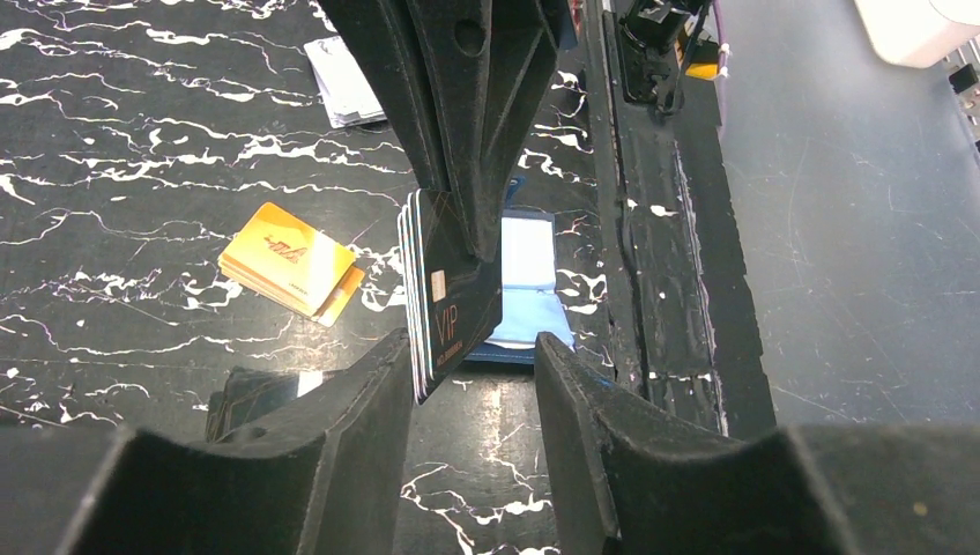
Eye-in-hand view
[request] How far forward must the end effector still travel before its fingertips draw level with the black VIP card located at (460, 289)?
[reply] 2.2 cm in the pointing direction.
